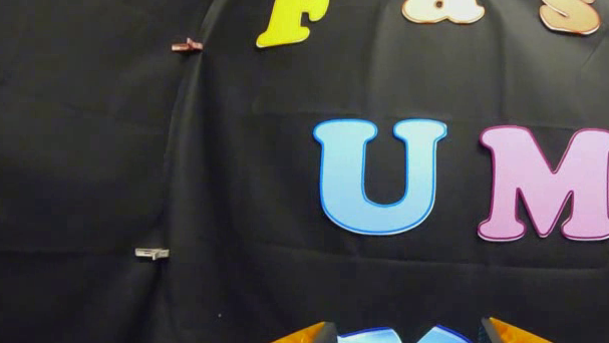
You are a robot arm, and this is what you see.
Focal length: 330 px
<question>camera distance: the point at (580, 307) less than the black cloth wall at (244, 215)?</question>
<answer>Yep.</answer>
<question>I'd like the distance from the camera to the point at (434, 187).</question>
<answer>It's roughly 743 mm from the lens.</answer>
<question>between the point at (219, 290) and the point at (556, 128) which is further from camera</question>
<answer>That would be the point at (219, 290).</answer>
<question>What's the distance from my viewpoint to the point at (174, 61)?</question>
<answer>1046 mm, roughly.</answer>
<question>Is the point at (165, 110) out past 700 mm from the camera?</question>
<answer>Yep.</answer>
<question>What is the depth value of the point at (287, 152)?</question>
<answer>Close to 917 mm.</answer>
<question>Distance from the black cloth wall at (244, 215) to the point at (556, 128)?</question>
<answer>About 893 mm.</answer>
